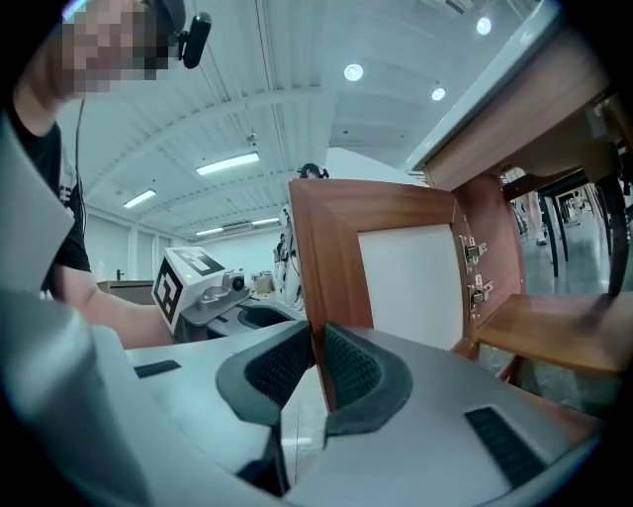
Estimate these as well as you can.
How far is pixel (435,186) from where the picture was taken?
Pixel (435,186) sits about 0.7 ft away.
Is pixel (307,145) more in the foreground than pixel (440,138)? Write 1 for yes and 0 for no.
0
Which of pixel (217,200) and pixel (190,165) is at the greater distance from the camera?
Looks like pixel (217,200).
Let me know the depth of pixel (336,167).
It's roughly 11.6 ft from the lens.
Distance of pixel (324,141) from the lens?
7.6 ft.
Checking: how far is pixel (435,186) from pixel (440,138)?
0.3 ft or so.
